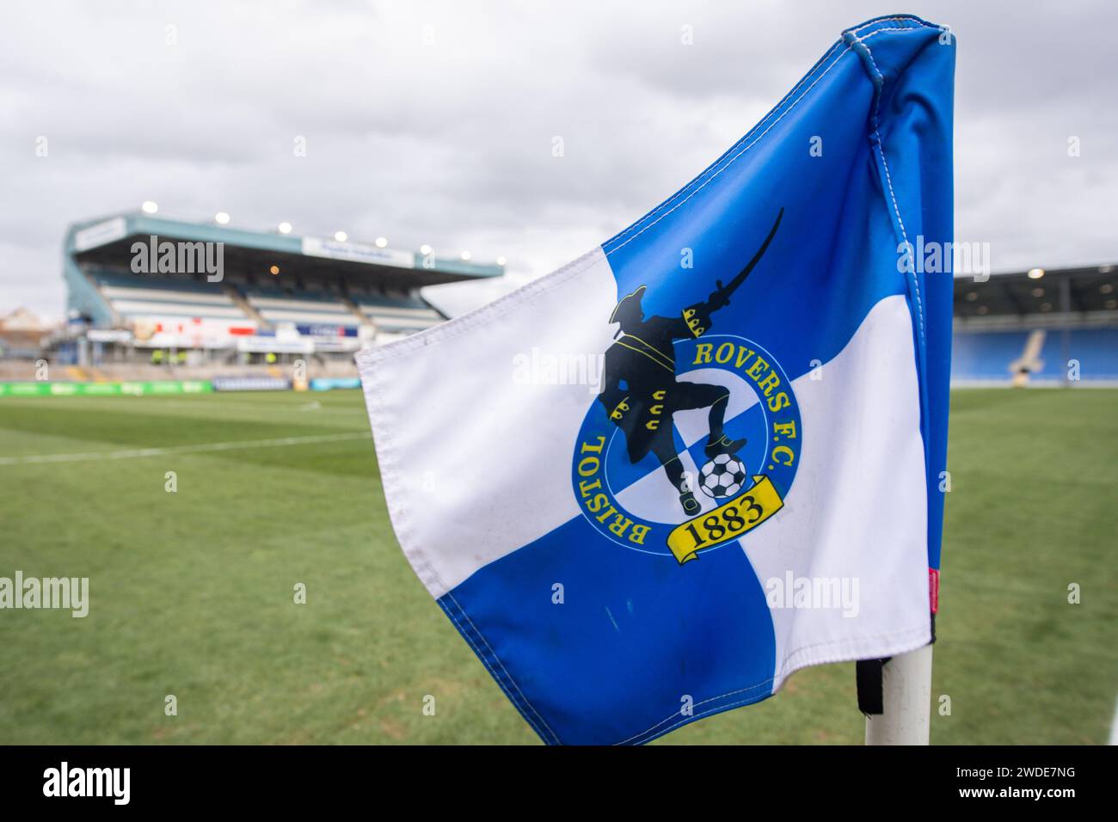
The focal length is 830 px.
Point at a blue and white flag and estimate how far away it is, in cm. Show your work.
Position in the image: (704, 419)
Edge pixels: (498, 681), (950, 38)
Size in the image = √((950 - 498)² + (681 - 38)²) = 786 px
Actual size ≈ 50.0 cm
Depth = focal length · actual size / size in the image = 830 · 50.0 / 786 = 52.8 cm
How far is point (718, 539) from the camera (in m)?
0.531
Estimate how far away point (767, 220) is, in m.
0.523
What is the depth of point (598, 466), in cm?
52.5
